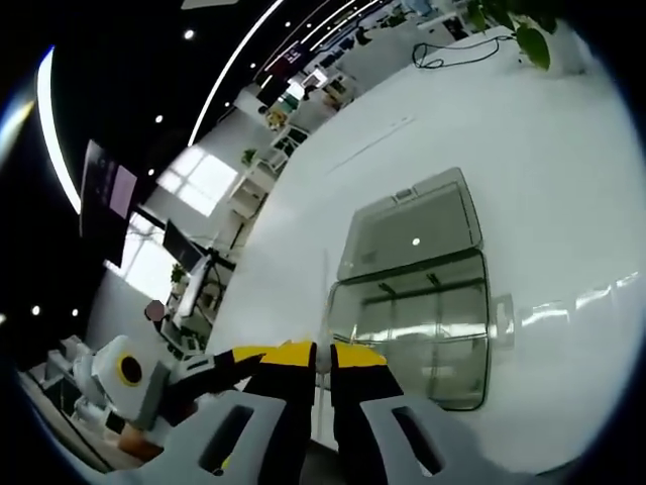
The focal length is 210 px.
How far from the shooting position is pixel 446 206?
0.646 feet

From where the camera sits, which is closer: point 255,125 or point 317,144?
point 317,144

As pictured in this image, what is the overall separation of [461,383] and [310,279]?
28.4 cm

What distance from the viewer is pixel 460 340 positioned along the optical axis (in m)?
0.14

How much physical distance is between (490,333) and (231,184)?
18.276 ft

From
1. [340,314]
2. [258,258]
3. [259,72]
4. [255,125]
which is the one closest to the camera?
[340,314]

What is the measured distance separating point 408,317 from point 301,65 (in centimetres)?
288.5

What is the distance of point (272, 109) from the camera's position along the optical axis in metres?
3.61

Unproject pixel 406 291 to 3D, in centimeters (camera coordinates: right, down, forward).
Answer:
(8.8, 4.7, 21.2)

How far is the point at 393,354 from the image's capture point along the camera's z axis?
0.18m

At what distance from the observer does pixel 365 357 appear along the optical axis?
0.09 metres

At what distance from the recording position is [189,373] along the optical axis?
14.6 cm

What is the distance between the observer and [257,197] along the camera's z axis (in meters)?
4.72

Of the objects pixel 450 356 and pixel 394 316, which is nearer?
pixel 450 356

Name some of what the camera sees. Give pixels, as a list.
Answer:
- clear divider (325,303)

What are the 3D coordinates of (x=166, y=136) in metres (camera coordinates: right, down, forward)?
(-3.532, -2.471, 3.330)

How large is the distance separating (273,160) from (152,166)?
10.501ft

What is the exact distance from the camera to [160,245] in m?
3.58
